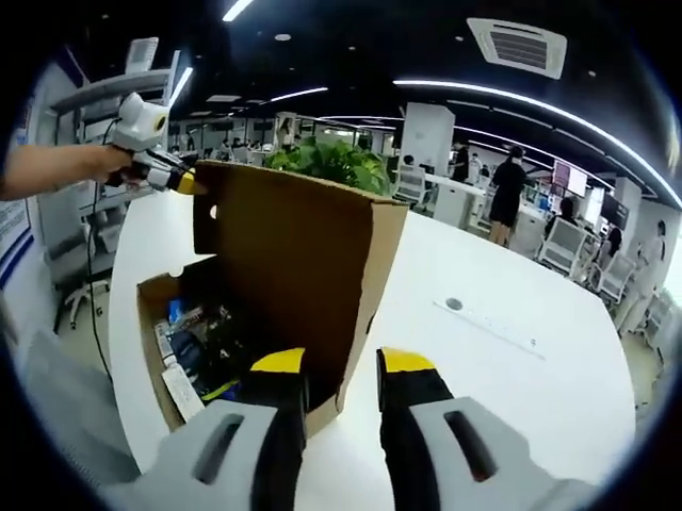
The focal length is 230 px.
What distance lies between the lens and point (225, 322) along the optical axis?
10.29 inches

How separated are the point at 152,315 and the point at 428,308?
50.1 centimetres

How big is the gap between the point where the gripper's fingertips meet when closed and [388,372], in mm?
48

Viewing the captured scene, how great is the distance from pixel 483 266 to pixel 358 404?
575 millimetres

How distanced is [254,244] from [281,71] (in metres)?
5.18

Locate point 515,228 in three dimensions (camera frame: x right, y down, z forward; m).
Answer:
(2.159, -0.291, 2.177)

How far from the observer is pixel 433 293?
0.46m

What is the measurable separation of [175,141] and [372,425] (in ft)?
23.86

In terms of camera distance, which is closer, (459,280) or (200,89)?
(459,280)

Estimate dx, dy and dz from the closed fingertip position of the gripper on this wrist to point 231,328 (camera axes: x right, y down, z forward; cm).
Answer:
(-15.2, 4.3, 12.3)

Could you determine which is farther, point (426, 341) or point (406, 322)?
point (406, 322)

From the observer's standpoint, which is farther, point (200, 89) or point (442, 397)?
point (200, 89)

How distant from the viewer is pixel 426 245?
69.3cm

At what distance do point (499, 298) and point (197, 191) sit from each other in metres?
0.66

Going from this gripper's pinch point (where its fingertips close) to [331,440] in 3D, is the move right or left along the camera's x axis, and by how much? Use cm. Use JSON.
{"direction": "left", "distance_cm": 2.2}

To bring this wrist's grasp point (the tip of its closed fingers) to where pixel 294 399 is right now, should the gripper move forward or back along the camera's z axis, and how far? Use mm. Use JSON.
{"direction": "back", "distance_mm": 62}

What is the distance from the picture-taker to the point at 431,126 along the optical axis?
15.117 feet

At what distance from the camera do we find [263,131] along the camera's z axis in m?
5.79

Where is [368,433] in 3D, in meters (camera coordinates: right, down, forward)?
(0.030, 0.208, 0.192)

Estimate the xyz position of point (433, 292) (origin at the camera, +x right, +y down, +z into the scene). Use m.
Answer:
(0.202, 0.090, 0.463)

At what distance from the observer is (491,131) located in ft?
13.99

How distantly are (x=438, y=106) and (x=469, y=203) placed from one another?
3305 mm

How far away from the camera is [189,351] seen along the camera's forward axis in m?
0.21

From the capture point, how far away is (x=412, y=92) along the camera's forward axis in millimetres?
4072

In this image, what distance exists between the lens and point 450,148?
4852mm

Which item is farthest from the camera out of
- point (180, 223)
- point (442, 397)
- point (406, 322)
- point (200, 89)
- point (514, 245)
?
point (200, 89)

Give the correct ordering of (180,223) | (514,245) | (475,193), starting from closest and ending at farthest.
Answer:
(180,223) → (514,245) → (475,193)
